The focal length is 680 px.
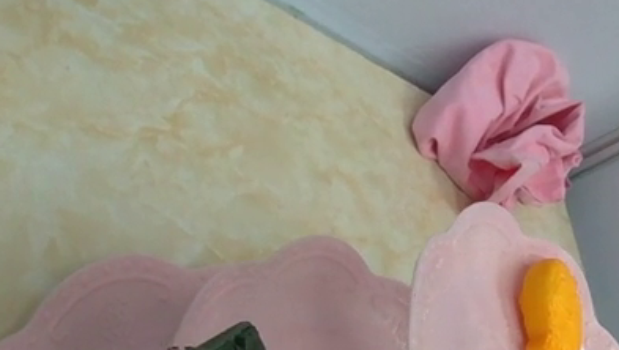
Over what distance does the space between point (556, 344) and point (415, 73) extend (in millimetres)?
536

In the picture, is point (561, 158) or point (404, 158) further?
point (561, 158)

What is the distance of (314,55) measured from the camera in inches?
24.53

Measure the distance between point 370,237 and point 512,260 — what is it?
300 mm

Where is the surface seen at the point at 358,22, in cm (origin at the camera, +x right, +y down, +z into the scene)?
(5.1, -14.8, 69.2)

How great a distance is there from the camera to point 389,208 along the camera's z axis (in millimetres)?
596

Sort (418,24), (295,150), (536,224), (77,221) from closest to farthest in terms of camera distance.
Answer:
(77,221), (295,150), (418,24), (536,224)

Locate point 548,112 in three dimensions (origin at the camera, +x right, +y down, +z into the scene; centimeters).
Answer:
(25.6, -6.9, 70.6)

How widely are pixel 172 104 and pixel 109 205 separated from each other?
96mm

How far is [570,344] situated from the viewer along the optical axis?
24.4cm

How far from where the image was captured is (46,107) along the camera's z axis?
42.0cm

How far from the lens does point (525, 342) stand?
0.247 metres

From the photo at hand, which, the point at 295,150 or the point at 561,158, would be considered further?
the point at 561,158

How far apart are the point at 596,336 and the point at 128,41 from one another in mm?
351

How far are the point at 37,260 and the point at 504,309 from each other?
0.793 feet

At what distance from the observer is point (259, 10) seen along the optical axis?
1.961ft

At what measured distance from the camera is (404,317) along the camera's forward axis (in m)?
0.353

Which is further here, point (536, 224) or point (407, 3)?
point (536, 224)

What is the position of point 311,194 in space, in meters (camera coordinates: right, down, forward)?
(0.003, 0.015, 0.532)

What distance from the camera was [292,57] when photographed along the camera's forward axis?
59.8 cm

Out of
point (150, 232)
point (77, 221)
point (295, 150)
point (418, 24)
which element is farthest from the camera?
point (418, 24)

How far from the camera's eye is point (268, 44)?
0.585 m

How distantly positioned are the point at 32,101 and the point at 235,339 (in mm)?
320
